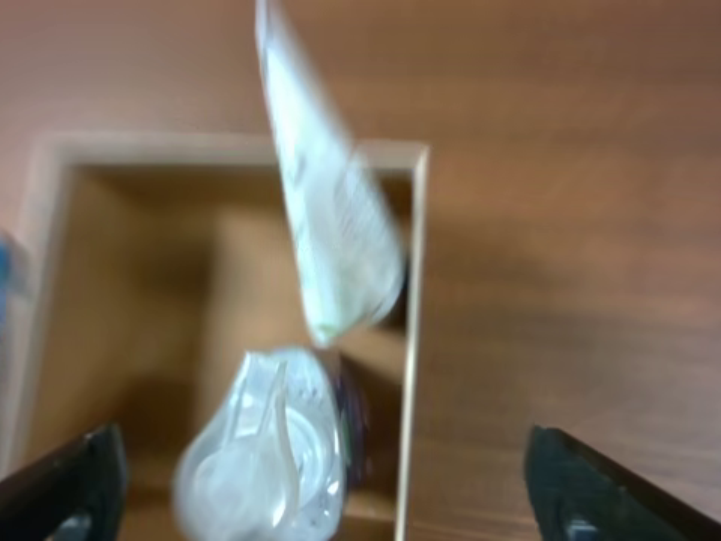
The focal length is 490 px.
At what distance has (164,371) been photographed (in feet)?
1.000

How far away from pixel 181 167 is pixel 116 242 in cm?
8.3

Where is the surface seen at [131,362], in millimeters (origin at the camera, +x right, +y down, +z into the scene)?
(-148, 60, 308)

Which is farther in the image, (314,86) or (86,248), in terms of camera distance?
(314,86)

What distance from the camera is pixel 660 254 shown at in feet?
0.945

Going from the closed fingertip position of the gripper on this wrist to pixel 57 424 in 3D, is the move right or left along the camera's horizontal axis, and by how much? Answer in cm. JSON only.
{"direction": "left", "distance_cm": 15.4}

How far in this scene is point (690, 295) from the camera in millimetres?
283

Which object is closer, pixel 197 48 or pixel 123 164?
pixel 123 164

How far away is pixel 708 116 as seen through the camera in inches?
11.72

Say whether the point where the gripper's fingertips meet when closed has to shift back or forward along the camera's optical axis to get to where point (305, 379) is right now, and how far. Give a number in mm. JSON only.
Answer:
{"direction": "forward", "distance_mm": 86}

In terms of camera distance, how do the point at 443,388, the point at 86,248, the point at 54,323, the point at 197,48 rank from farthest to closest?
the point at 197,48 → the point at 443,388 → the point at 86,248 → the point at 54,323

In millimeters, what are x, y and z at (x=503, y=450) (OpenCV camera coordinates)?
(81, 102, 280)

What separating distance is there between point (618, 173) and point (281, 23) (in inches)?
9.52

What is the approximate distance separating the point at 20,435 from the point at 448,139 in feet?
0.931

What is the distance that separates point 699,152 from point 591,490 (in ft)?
0.964

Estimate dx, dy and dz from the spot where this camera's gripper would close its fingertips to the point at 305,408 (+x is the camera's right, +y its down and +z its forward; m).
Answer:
(-0.015, 0.015, 0.079)

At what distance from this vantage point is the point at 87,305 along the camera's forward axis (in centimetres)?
26.4

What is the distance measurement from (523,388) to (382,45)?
9.28 inches

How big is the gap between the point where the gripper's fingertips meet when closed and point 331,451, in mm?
80

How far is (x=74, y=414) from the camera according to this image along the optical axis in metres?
0.259

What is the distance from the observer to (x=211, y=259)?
313 millimetres

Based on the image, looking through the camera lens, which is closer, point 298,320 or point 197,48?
point 298,320

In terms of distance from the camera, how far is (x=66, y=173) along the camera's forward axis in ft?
0.781

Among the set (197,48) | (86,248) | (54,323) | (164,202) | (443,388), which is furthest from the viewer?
(197,48)

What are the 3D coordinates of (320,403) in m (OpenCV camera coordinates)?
(-0.015, 0.048, 0.176)

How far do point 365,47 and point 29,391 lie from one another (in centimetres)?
28.3

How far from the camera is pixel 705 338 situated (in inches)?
10.98
